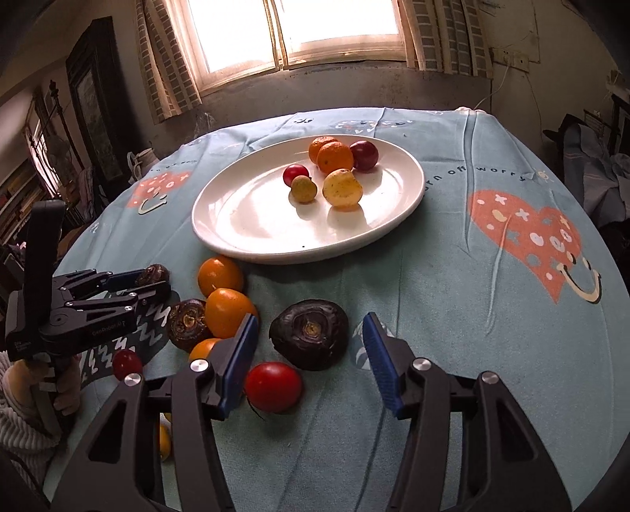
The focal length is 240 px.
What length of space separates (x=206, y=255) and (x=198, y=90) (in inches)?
49.33

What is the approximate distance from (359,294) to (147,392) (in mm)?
141

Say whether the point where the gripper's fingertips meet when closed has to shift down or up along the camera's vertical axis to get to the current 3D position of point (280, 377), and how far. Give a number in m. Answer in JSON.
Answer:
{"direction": "down", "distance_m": 0.027}

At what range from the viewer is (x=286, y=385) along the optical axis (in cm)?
11.5

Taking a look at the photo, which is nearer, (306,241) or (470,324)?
(470,324)

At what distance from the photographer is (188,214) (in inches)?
11.90

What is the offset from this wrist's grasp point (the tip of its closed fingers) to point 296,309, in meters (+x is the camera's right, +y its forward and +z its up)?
(-0.011, 0.018, 0.004)

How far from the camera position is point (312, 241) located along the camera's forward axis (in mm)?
212

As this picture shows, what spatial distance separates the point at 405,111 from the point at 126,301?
0.618 meters

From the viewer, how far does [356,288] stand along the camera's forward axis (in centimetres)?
17.0

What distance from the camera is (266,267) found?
20.3 centimetres

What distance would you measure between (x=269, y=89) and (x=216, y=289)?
112.0 centimetres

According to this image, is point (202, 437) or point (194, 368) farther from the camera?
point (194, 368)

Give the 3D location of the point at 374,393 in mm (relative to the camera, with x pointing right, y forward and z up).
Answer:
(34, 116, -76)

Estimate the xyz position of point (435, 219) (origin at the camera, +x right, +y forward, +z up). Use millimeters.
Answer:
(112, 198, 34)

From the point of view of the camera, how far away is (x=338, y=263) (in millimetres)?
190

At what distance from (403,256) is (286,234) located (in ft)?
0.351

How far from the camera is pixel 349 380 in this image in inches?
4.95

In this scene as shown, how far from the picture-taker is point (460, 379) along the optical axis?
0.069m

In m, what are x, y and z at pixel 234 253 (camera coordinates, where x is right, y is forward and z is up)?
(-0.059, 0.176, 0.003)

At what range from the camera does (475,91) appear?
26.03 inches

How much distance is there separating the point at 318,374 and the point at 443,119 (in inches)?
19.51

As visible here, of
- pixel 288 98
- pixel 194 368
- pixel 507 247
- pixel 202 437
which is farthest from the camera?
pixel 288 98

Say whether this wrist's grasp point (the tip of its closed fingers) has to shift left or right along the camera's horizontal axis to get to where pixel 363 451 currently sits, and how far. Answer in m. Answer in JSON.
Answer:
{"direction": "right", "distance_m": 0.026}

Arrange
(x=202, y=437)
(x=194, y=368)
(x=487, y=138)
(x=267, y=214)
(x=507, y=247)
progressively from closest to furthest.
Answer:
(x=202, y=437) < (x=194, y=368) < (x=507, y=247) < (x=267, y=214) < (x=487, y=138)

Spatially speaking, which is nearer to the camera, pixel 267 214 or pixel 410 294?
pixel 410 294

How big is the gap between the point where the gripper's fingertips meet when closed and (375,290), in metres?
0.057
